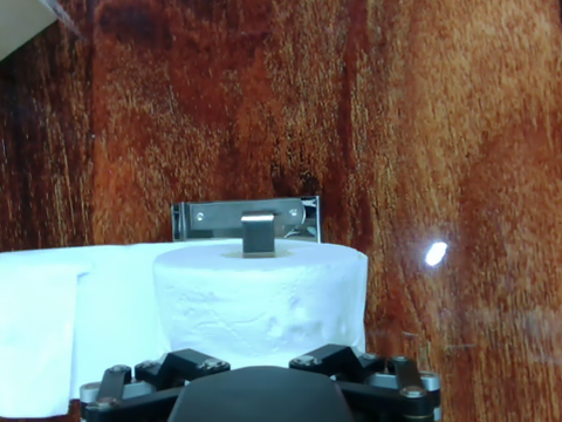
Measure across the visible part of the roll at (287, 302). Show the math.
Real size ~ 9.3 cm
Endpoints: (158, 306), (364, 301)
Size in pixels = sqrt((364 - 158)**2 + (306 - 301)**2) = 206 px
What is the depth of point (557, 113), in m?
0.37
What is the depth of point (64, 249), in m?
0.37
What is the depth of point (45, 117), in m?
0.38
